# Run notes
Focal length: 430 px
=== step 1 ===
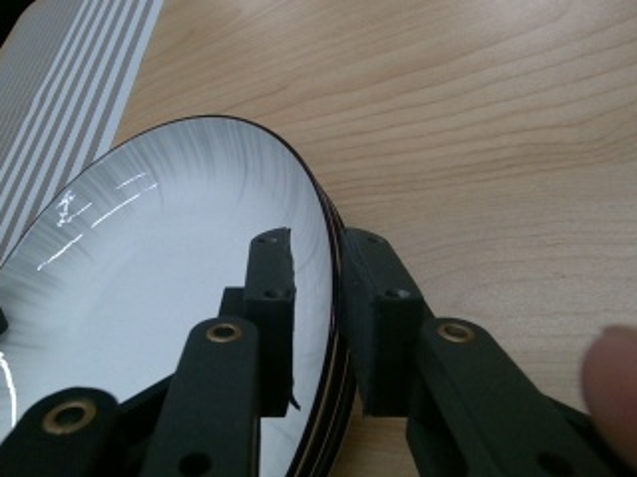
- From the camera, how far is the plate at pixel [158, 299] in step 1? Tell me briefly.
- Estimated at 7.2 inches.
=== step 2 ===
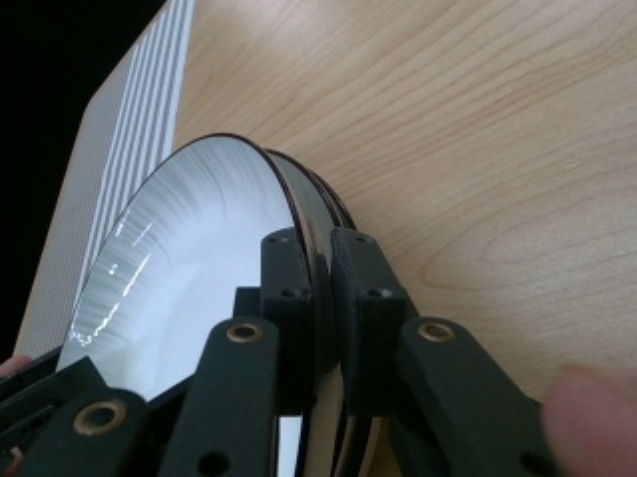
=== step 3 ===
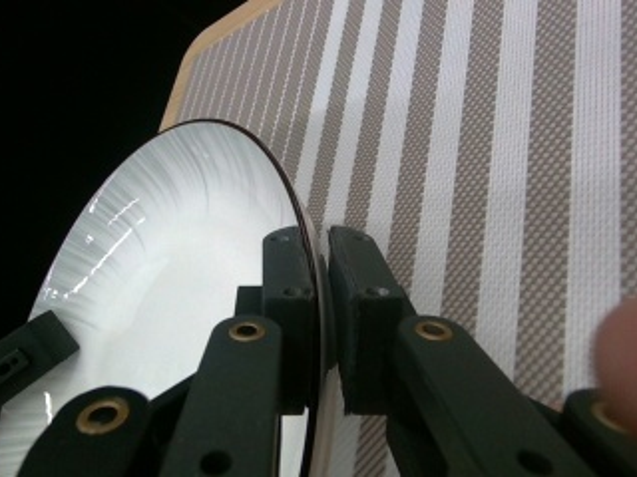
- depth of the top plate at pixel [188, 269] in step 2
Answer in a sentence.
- I'd estimate 7.8 inches.
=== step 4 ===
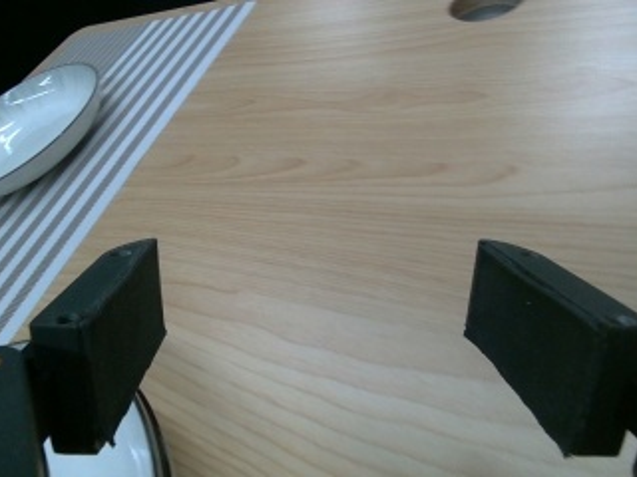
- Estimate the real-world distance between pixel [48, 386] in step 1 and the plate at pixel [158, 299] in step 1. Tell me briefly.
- Just about 2.5 inches.
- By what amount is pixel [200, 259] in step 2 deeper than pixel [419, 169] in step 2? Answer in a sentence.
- Pixel [200, 259] in step 2 is farther by 1.0 inches.
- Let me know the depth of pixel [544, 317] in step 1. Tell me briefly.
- About 5.3 inches.
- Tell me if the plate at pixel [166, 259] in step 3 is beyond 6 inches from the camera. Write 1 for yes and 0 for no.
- 1
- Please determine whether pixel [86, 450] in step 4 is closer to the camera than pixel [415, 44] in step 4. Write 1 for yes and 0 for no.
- 1
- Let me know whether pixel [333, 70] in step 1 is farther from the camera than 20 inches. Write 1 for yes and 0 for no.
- 0
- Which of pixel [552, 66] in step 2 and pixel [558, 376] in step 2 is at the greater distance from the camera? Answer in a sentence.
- I'd go with pixel [552, 66] in step 2.
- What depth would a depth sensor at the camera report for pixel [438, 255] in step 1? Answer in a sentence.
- It's roughly 6.2 inches from the lens.
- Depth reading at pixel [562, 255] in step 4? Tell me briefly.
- About 7.4 inches from the camera.
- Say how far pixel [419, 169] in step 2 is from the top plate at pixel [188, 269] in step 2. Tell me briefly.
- Roughly 4.4 inches.
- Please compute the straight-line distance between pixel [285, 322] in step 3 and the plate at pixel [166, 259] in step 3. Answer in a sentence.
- The distance is about 5.5 inches.
